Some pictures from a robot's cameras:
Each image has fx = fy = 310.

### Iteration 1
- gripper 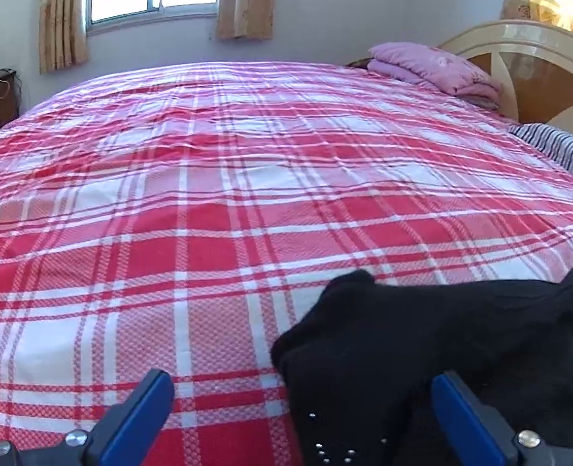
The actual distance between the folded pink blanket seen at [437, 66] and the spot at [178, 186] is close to 1218 mm.
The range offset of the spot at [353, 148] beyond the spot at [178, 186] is 109 mm.
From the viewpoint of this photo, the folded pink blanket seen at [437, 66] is 1022 mm away.
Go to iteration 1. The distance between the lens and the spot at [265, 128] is 393 mm.

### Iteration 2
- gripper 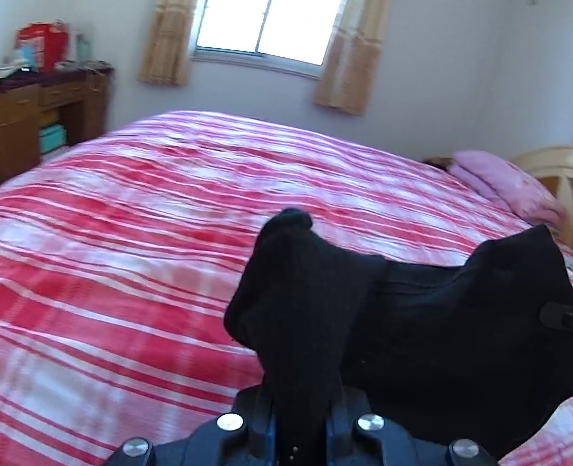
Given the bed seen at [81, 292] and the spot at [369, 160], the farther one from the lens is the spot at [369, 160].
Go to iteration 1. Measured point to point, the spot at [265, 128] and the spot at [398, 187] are 194 mm apart.
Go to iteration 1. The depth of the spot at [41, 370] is 110 mm.
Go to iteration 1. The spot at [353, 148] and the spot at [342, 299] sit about 275 mm from each other.
